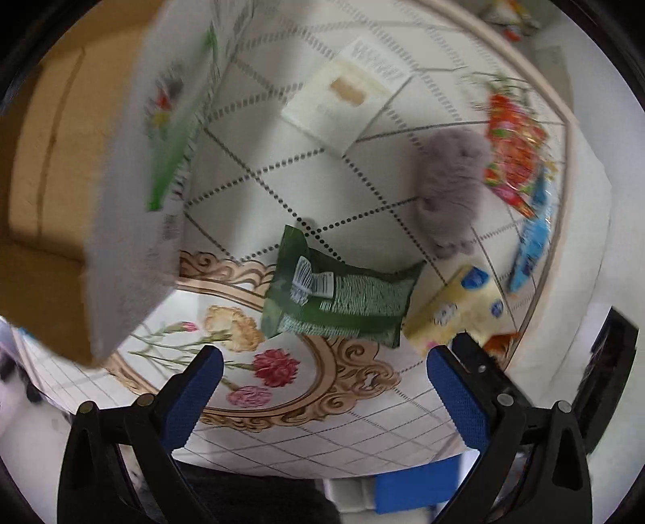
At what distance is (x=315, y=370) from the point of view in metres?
0.211

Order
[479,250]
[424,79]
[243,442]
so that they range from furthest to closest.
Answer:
[243,442] > [479,250] > [424,79]

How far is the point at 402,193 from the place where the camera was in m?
0.174

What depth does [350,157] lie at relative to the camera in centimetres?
16.1

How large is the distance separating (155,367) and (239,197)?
0.583 ft

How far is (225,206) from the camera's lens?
0.158 meters

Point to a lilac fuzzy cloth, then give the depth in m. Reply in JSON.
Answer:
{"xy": [452, 181], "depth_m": 0.177}

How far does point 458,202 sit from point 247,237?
6.81 inches

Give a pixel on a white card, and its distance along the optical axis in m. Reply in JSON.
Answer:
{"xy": [347, 93], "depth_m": 0.146}

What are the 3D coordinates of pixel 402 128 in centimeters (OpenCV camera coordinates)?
(5.9, -11.1, 15.9)

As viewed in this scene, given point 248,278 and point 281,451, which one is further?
point 281,451

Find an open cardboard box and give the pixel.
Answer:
[65,161]

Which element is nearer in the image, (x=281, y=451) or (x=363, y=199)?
(x=363, y=199)

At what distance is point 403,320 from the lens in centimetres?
20.7

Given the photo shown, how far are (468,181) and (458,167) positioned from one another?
0.053 ft

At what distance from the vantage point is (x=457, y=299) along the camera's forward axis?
0.693 feet

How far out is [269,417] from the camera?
0.226m

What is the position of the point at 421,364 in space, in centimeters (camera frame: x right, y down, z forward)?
(9.9, 9.3, 22.9)

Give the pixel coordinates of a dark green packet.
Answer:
(339, 298)

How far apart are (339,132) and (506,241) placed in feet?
0.642

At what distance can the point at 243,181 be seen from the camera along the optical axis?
0.510 ft
